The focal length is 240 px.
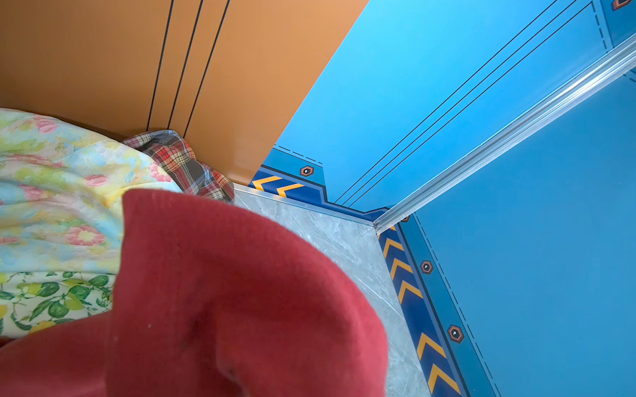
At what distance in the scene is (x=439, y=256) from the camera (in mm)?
844

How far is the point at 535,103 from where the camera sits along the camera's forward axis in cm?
69.1

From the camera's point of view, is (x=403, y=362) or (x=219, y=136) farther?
(x=403, y=362)

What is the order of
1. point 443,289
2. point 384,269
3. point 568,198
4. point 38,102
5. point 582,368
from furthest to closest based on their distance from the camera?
point 384,269
point 443,289
point 568,198
point 582,368
point 38,102

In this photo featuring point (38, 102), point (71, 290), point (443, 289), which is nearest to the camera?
point (71, 290)

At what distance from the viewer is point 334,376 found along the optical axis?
6.7 centimetres

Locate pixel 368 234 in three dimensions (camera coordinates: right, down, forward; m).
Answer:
(0.193, 0.130, 0.946)

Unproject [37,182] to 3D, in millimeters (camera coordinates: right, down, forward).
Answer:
(-413, -23, 331)

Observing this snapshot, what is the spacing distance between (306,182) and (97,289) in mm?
551

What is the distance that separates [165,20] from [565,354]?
1.028m

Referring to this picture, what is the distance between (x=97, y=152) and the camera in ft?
1.301

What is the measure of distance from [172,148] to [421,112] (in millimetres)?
600

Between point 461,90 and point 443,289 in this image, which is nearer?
point 461,90

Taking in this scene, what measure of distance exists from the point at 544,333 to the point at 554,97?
559 mm

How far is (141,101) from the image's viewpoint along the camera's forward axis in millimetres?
465

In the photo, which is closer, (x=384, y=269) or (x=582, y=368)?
(x=582, y=368)

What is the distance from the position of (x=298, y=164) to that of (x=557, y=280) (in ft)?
2.292

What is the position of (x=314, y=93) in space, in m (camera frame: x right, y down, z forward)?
(-0.010, -0.218, 0.532)

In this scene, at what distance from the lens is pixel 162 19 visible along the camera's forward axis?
0.373 metres

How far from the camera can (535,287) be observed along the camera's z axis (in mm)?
644

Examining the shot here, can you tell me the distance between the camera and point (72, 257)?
0.311 m

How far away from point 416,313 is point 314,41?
84.6 cm

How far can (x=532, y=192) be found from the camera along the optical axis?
2.256 ft
